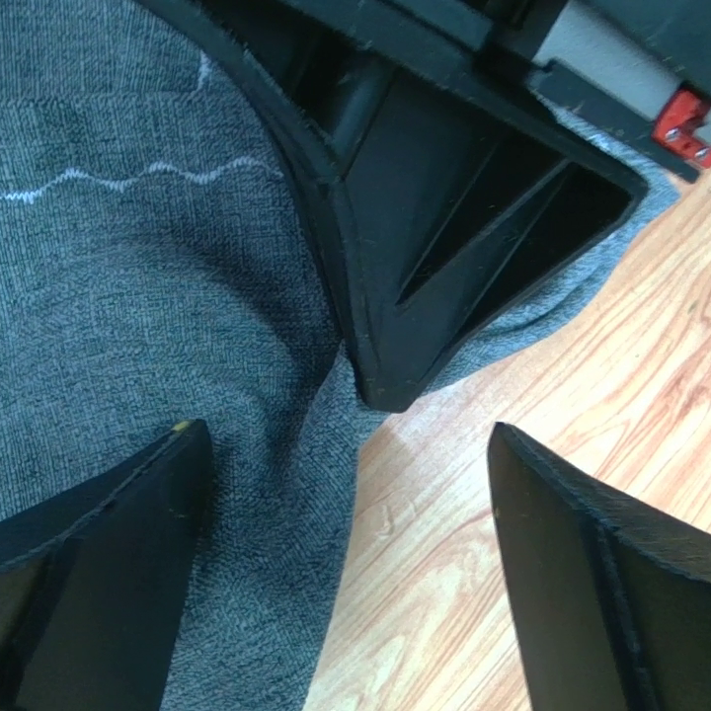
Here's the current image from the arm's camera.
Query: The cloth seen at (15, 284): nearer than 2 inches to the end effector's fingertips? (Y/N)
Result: N
